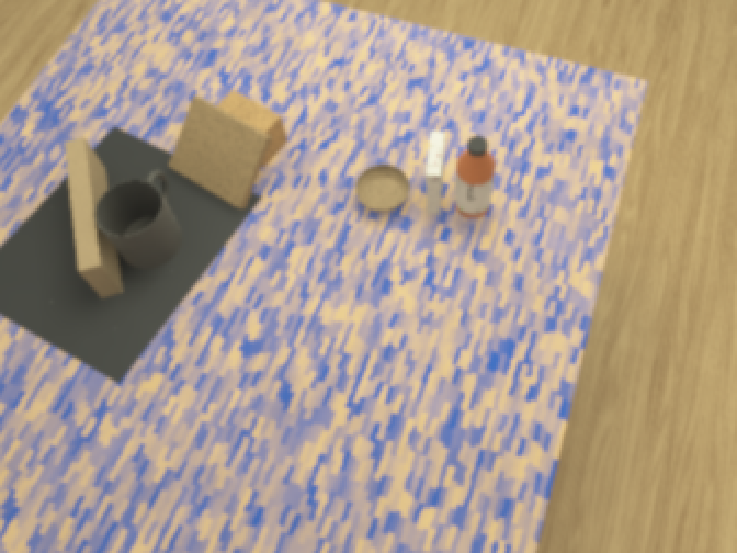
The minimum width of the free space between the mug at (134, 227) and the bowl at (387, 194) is 282 mm.
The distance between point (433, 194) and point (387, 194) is 100 mm.
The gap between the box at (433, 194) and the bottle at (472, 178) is 22 mm.
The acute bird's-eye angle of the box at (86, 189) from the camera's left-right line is 73°.
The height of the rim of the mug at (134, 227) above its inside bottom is 100 mm.
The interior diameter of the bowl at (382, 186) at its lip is 86 mm.
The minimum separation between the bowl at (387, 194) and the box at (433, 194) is 30 mm.
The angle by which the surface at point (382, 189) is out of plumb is 89°.
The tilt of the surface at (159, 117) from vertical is 90°.
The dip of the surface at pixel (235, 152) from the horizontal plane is 42°.
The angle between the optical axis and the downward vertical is 27°.
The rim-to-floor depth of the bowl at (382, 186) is 19 mm.
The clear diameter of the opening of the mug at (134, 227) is 95 mm.
